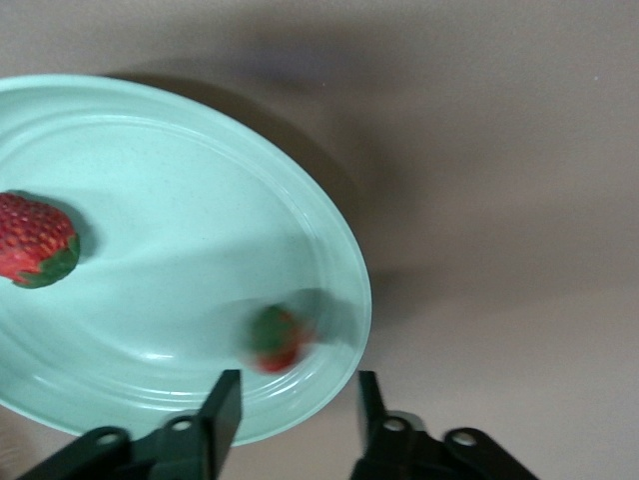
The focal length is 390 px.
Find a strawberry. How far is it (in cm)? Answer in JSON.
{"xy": [38, 237], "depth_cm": 14.4}
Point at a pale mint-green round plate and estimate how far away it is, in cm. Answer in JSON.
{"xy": [205, 229], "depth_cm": 16.8}
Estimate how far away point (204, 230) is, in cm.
16.8
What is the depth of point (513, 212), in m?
0.173
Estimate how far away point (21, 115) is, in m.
0.134
